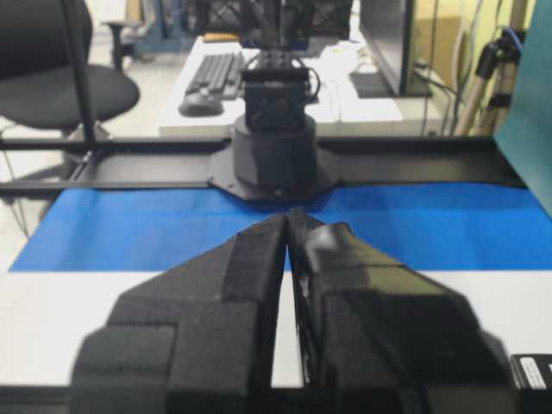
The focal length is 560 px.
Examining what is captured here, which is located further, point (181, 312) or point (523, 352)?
point (523, 352)

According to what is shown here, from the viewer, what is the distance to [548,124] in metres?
0.743

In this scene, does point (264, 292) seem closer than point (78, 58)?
Yes

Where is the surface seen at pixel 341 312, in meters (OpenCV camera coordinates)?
(0.010, 0.015, 0.084)

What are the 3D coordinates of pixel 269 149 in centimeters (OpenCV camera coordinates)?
(-0.4, -8.9, 76.2)

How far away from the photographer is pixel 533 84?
31.06 inches

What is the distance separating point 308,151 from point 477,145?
1.098 feet

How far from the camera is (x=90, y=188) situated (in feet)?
2.671

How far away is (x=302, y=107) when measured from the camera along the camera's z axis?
0.752 metres

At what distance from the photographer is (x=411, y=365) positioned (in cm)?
7.8

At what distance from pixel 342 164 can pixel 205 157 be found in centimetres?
22.2

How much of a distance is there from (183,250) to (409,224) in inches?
11.62

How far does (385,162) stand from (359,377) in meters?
0.845

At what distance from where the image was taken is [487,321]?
456 millimetres

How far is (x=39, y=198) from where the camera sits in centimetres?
79.9

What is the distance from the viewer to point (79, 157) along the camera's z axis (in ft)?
3.029

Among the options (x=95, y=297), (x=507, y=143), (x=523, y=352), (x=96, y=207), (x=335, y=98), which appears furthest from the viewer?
(x=335, y=98)

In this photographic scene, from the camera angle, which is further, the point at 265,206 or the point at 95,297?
the point at 265,206

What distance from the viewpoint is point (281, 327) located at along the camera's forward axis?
17.76 inches

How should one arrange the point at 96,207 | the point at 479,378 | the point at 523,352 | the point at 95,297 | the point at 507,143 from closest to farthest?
the point at 479,378
the point at 523,352
the point at 95,297
the point at 96,207
the point at 507,143

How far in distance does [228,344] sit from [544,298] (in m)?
0.470

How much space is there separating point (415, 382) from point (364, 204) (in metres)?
0.714

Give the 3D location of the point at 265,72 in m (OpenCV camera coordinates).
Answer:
(-0.010, -0.185, 0.729)
